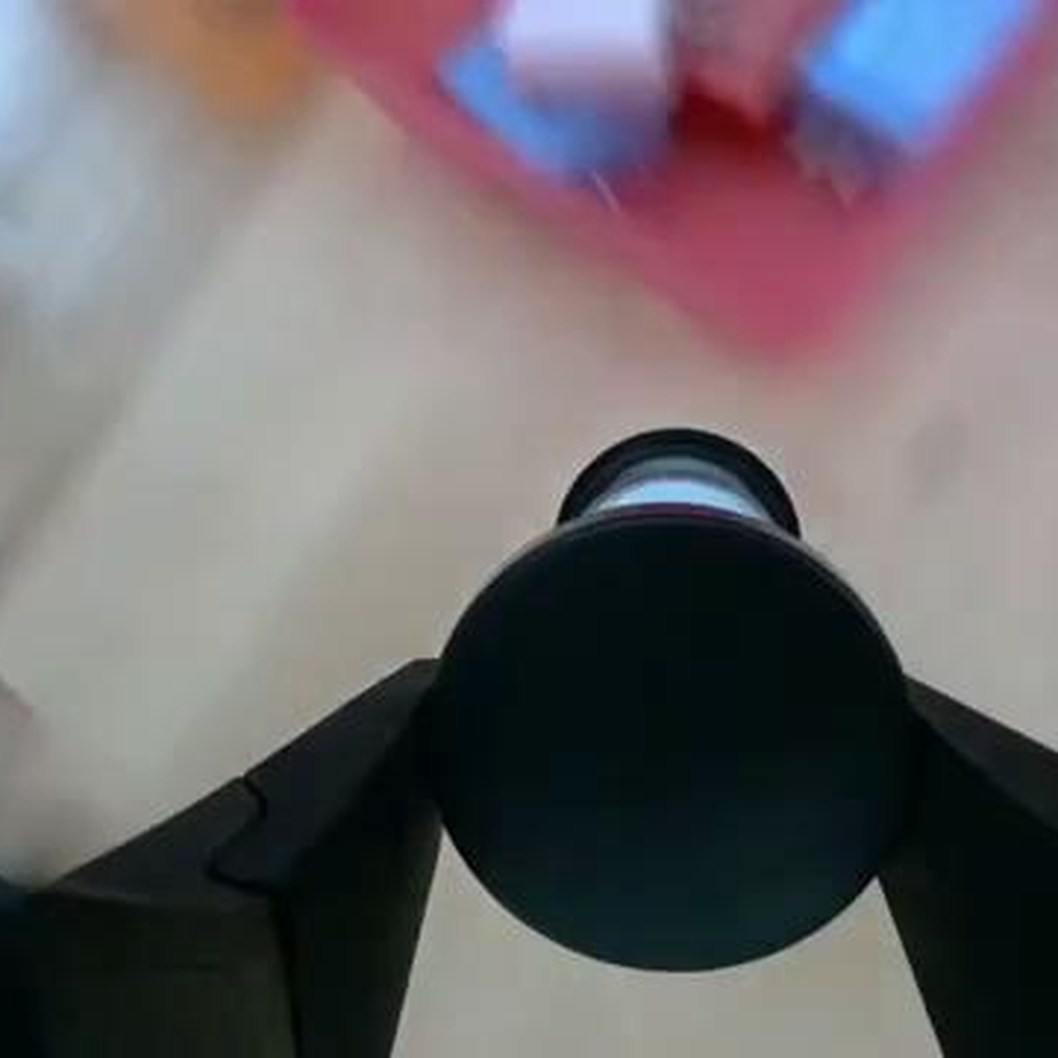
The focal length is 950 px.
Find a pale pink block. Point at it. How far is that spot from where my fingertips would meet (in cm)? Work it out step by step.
Where the fingertips would meet: pixel (646, 704), depth ≈ 11.0 cm
Pale pink block: pixel (624, 57), depth ≈ 25.0 cm
Ahead = object depth − fingertip depth = 25.0 − 11.0 = 14.0 cm
Right of the fingertips ≈ 0.7 cm
Down from the fingertips ≈ -14.6 cm
Total distance = √(ahead² + right² + down²) = √(14.0² + 0.7² + (-14.6)²) = 20.2 cm
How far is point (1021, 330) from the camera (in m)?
0.258
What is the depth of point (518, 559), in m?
0.088
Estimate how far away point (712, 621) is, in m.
0.085
